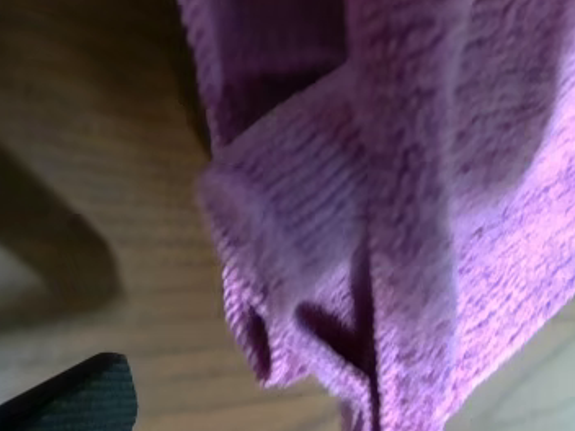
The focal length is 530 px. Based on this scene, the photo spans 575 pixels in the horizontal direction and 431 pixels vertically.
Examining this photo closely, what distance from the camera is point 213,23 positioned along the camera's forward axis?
0.275 feet

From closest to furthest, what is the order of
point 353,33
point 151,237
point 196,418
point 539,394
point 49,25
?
point 353,33 < point 49,25 < point 151,237 < point 196,418 < point 539,394

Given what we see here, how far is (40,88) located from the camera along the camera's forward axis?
0.09m

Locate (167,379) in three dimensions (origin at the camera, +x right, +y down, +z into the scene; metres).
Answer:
(-0.027, 0.039, 0.132)

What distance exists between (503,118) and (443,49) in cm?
2.9

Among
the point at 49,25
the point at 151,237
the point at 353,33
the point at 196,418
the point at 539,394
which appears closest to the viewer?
the point at 353,33

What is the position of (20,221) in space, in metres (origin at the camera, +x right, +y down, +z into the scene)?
(-0.045, 0.001, 0.099)

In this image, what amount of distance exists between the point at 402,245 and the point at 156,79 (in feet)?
0.18

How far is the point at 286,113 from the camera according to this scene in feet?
0.25

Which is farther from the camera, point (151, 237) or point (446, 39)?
point (151, 237)

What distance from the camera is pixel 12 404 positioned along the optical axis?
0.08 meters

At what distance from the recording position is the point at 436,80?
7.0 cm

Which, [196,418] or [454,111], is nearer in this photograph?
[454,111]

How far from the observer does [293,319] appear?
93 millimetres

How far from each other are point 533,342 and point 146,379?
214mm

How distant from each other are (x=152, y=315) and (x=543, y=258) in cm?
10.6

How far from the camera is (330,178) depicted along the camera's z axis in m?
0.07

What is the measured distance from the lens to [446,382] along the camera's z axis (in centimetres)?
11.0

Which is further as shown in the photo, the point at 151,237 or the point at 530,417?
the point at 530,417

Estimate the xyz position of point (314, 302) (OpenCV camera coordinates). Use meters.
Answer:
(0.005, 0.015, 0.094)

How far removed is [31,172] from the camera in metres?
0.10

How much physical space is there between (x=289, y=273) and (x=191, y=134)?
4.6cm

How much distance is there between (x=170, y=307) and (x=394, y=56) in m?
0.08
